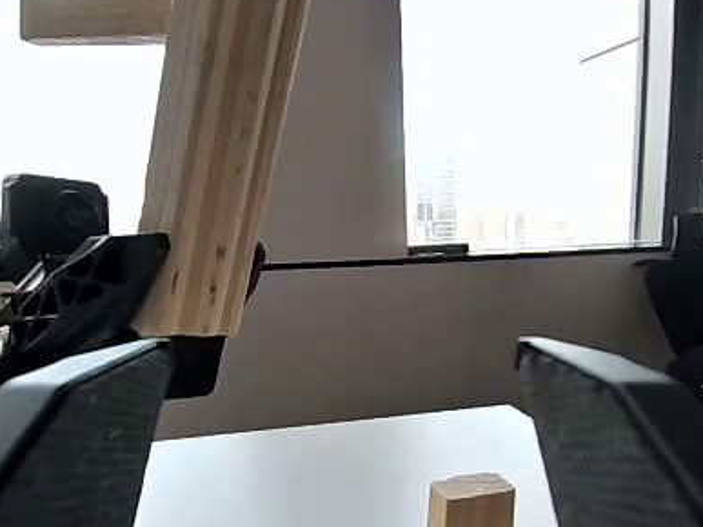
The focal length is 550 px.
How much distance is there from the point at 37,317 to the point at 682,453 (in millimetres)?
204

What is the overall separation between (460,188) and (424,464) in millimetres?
1168

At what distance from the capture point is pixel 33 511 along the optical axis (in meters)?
0.06

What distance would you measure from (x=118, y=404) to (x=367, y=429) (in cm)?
81.6

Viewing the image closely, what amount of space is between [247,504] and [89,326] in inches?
21.39

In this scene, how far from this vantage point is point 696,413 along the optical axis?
2.66 inches

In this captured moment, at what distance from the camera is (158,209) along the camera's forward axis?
191 millimetres

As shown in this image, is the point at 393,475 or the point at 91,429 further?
the point at 393,475

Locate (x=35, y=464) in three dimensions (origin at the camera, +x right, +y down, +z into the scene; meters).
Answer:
(-0.038, 0.024, 0.064)

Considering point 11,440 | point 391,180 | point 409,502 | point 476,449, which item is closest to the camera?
point 11,440

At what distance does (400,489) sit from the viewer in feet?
2.23

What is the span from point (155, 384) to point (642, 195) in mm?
2117

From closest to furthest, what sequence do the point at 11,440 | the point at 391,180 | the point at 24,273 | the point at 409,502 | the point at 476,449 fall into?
the point at 11,440
the point at 24,273
the point at 409,502
the point at 476,449
the point at 391,180

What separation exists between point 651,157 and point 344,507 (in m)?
1.76

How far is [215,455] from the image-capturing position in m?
0.78

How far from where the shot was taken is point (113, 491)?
0.08 metres

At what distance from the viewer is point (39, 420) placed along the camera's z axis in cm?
6.8

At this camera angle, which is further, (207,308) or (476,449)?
(476,449)

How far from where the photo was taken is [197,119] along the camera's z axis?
184 millimetres

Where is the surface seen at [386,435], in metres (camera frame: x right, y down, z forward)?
(0.054, 0.271, 0.843)

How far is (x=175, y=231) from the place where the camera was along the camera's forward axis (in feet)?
0.61

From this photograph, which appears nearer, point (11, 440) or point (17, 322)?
point (11, 440)

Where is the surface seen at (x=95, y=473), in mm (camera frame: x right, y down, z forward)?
(-36, 30, 76)
